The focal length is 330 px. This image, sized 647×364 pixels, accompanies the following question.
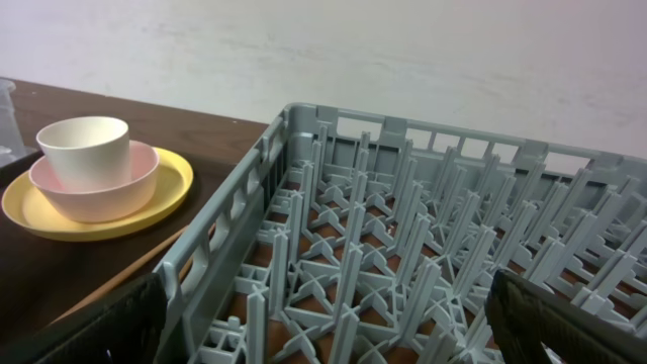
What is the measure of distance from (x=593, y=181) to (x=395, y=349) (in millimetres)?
351

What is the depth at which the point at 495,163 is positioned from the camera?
0.396 m

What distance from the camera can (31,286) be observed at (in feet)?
0.892

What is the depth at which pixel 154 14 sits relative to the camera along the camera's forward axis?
56.6 cm

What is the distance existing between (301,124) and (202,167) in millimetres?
154

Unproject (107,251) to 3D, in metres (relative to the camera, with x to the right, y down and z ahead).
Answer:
(-0.205, 0.068, 0.314)

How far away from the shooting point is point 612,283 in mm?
307

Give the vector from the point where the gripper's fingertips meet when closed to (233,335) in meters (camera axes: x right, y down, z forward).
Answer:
(-0.065, 0.080, 0.148)

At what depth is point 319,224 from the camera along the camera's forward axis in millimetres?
377

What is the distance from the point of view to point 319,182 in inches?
17.22

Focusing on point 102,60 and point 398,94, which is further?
point 102,60

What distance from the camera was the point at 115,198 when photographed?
0.327 meters

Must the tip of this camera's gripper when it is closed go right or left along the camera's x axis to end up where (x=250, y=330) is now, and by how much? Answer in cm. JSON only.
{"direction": "left", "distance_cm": 4.3}

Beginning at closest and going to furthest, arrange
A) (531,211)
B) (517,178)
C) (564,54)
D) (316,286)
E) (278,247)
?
1. (278,247)
2. (316,286)
3. (531,211)
4. (517,178)
5. (564,54)

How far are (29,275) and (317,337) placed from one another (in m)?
0.254

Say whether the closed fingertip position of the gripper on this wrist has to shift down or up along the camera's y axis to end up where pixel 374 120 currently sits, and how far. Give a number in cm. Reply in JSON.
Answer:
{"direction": "up", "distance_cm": 11.6}

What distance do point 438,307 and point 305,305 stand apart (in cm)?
11.2

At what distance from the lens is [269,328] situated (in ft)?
0.844

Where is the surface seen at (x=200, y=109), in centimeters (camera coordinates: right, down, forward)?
(-23.3, -13.8, 63.7)

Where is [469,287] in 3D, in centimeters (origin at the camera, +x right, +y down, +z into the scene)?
(13.5, 9.7, 29.5)

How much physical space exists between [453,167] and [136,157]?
0.391 meters

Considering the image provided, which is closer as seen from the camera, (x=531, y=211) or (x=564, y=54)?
(x=531, y=211)

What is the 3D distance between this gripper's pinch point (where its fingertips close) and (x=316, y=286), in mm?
200

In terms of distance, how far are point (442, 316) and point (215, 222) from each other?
0.201 m

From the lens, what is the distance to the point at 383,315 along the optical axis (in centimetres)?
28.0

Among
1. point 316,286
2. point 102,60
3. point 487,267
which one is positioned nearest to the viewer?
point 316,286

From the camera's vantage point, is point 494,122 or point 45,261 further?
point 494,122
